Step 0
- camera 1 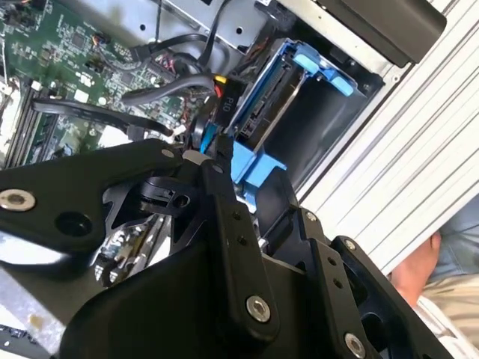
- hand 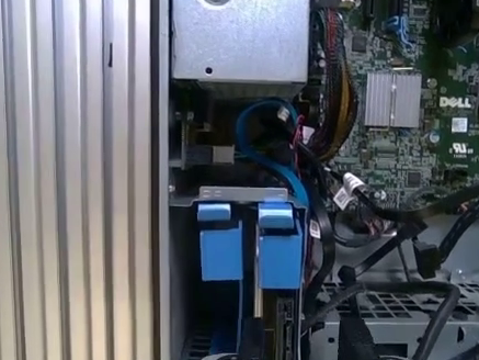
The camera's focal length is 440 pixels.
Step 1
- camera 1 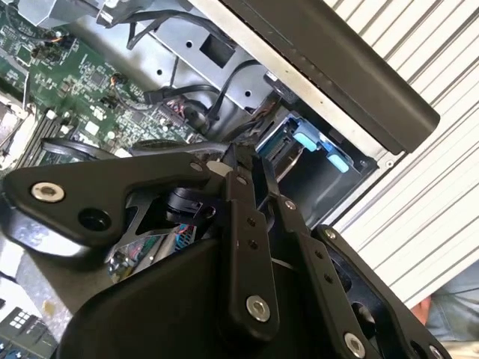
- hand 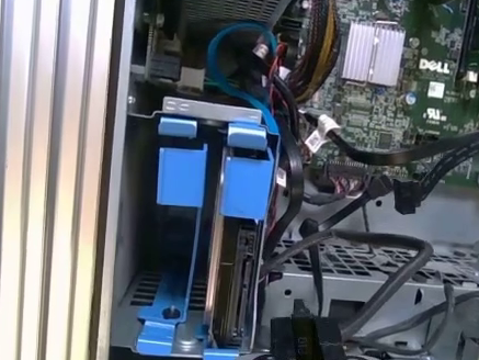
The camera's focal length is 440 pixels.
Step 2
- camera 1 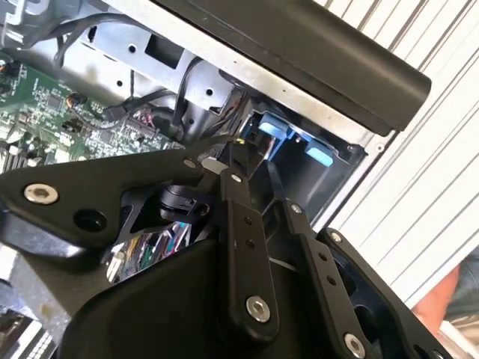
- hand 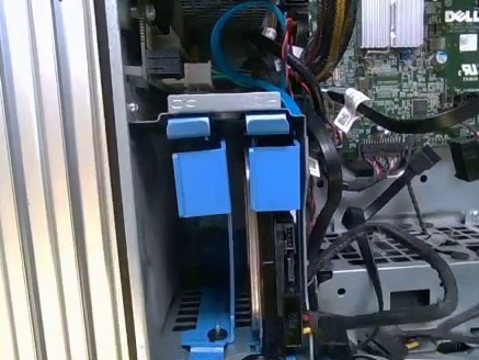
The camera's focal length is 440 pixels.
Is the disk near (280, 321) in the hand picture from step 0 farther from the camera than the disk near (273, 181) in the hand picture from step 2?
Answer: yes
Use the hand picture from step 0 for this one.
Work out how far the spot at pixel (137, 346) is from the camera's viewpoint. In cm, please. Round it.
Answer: 38 centimetres
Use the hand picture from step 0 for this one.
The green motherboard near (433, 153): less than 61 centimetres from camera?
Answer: yes
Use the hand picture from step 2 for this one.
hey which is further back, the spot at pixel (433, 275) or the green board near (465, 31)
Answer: the green board near (465, 31)
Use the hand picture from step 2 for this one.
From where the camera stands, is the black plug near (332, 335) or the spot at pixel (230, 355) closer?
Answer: the black plug near (332, 335)
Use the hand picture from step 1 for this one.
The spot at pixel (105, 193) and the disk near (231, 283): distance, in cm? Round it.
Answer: 7 centimetres
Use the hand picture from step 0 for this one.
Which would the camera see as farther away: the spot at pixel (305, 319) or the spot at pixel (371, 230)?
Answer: the spot at pixel (371, 230)
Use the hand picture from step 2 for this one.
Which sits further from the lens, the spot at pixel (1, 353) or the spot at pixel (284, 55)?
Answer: the spot at pixel (1, 353)
